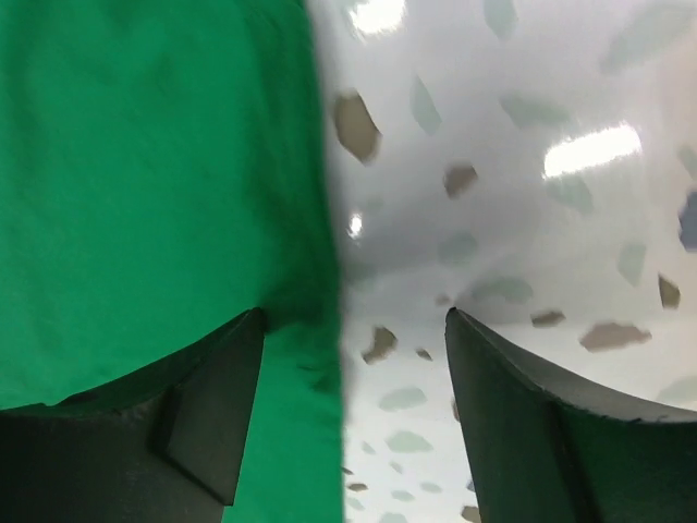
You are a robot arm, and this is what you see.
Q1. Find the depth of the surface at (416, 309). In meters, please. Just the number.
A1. 0.153

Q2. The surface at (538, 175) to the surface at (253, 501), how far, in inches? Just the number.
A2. 8.7

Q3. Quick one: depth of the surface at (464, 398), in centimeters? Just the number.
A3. 12.5

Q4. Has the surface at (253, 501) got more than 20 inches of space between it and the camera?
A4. Nope

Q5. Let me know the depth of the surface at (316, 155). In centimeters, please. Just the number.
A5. 13.0

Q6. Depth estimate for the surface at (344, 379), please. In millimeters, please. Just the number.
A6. 177

